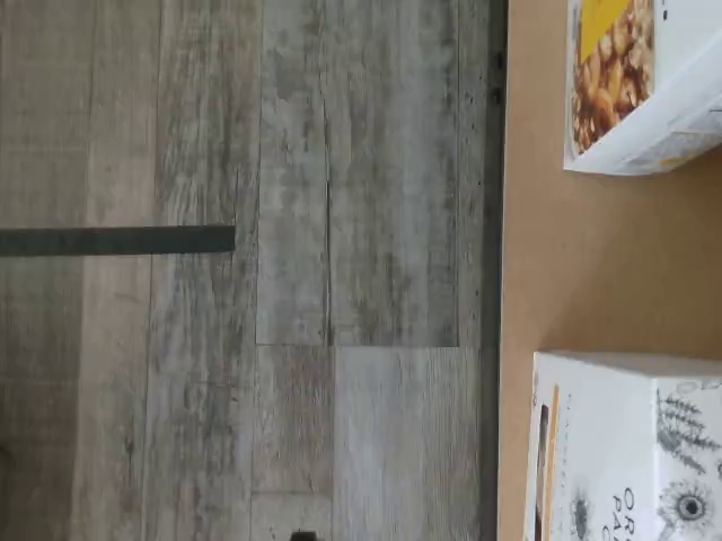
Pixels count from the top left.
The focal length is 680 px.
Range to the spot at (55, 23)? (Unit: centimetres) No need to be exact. 48cm.
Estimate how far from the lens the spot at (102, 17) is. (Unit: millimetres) 477mm.
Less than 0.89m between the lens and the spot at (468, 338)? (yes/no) Yes.
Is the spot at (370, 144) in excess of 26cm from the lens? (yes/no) Yes.
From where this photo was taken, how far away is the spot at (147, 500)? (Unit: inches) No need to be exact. 18in.
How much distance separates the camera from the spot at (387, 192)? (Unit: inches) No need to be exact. 18in.
